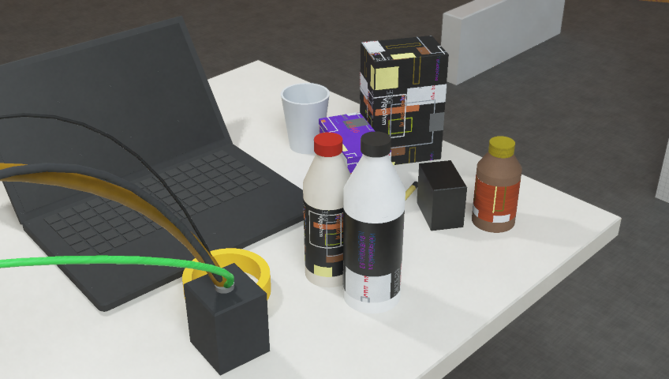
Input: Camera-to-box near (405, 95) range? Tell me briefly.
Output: 44.9 inches, roughly.
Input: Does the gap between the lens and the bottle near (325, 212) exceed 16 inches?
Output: yes
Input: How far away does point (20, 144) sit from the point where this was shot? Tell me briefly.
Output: Close to 42.1 inches.
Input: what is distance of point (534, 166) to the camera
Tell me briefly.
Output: It's about 94.8 inches away.
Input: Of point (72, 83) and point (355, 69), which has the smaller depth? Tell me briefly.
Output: point (72, 83)
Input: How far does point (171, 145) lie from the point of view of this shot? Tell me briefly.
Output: Point (171, 145) sits about 46.3 inches away.
